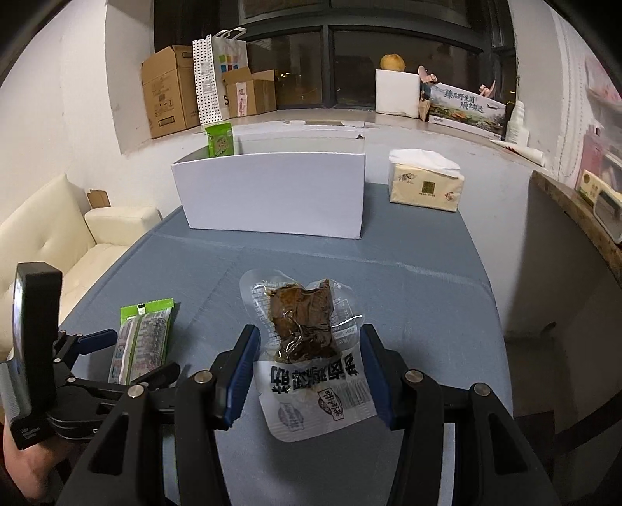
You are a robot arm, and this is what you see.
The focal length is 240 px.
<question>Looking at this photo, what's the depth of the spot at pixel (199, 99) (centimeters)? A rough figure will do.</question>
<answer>70 centimeters</answer>
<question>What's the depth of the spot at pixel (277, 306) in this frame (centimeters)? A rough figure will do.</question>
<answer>12 centimeters</answer>
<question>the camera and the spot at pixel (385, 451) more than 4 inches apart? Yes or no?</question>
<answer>yes</answer>
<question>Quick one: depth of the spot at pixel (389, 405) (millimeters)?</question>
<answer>63 millimeters</answer>
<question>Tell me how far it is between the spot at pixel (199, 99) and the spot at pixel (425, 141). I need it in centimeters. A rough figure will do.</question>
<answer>84 centimeters</answer>
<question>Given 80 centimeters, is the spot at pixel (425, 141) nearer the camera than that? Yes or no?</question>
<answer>yes</answer>
